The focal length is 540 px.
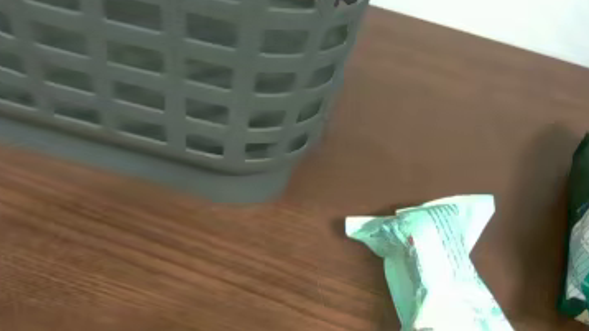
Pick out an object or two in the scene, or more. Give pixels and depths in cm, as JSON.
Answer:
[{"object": "pale green packet", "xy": [445, 310], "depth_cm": 24.0}]

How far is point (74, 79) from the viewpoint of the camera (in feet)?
0.937

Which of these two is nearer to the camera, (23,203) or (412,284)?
(412,284)

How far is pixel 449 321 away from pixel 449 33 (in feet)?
1.365

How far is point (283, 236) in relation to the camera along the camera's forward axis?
0.316 m

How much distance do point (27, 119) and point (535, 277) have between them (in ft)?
1.048

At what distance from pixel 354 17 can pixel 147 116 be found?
0.394 feet

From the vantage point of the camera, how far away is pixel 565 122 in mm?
476

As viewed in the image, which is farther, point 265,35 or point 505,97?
point 505,97

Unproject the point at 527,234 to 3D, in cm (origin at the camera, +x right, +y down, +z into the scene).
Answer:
(15.7, 4.7, 35.2)

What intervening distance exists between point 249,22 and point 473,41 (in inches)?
15.99

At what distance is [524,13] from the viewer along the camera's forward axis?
56.5cm

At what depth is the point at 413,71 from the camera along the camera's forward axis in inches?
19.67

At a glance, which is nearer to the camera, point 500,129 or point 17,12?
point 17,12

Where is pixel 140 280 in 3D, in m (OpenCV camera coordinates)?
(-0.079, 0.060, 0.276)

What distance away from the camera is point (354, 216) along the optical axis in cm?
33.8

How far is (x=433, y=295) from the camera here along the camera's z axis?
243 mm

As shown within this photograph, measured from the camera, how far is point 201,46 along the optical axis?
0.802 ft
